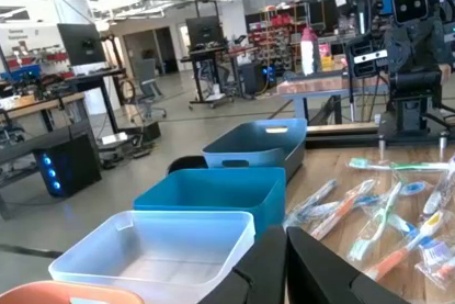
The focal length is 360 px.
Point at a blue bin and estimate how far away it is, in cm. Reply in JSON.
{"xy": [216, 189], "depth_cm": 55.7}
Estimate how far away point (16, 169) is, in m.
3.703
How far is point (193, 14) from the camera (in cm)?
504.2
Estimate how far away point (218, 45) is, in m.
4.973
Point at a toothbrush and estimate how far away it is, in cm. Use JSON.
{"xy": [382, 269], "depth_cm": 36.3}
